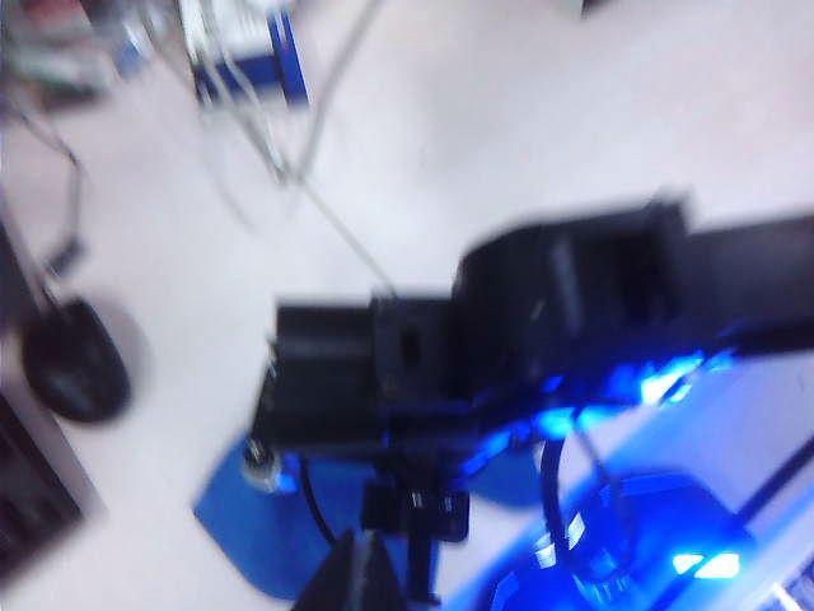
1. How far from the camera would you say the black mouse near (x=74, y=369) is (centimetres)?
Somewhere near 42 centimetres.
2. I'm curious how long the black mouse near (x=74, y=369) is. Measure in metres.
Probably 0.10 metres.
